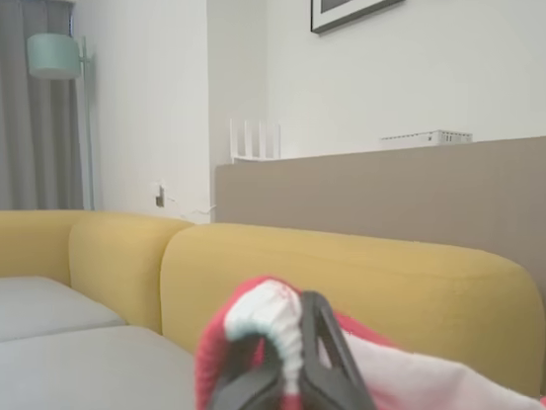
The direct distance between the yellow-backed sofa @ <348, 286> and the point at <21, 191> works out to 306 cm.
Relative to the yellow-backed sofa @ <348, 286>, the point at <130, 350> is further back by 36 cm.
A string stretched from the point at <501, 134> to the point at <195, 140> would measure 119 cm.
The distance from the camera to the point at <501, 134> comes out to 128 cm.
